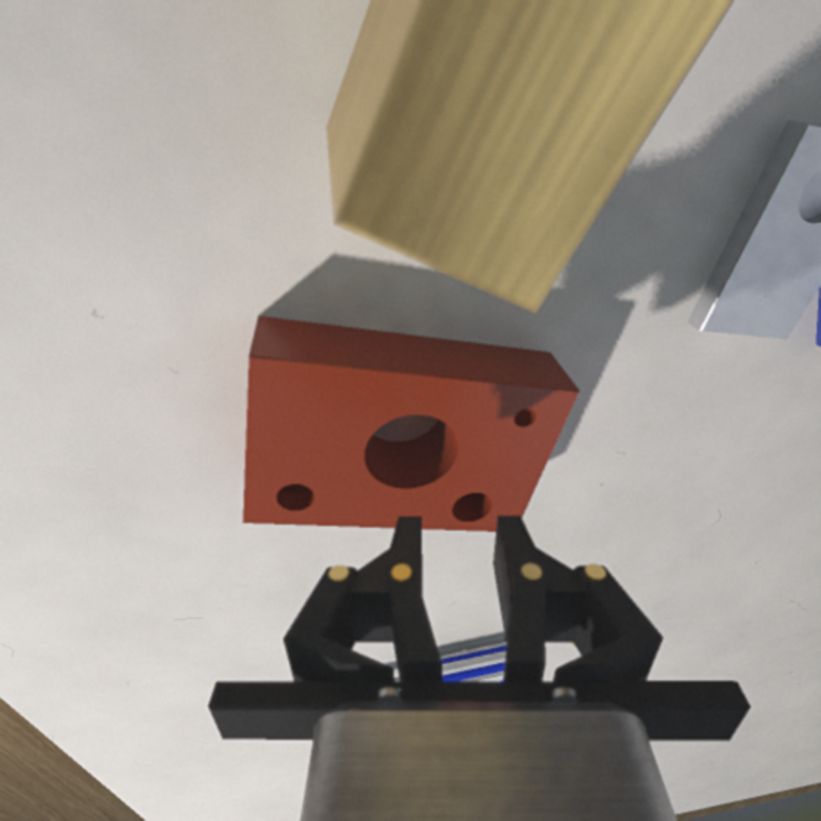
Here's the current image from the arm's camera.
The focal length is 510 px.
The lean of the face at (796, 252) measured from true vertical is 90 degrees.
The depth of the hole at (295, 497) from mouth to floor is 0.01 metres.
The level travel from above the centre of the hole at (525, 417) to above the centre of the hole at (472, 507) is 0.04 metres.
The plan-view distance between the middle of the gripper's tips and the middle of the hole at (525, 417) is 0.03 metres.
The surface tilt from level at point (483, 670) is 53 degrees.
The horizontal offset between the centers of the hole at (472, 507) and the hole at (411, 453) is 0.04 metres.
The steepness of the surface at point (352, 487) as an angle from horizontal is 0 degrees.
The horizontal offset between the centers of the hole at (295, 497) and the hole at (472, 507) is 0.07 metres.
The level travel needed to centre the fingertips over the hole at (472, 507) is 0.03 metres.
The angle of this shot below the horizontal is 54 degrees.
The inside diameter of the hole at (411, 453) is 0.03 metres.
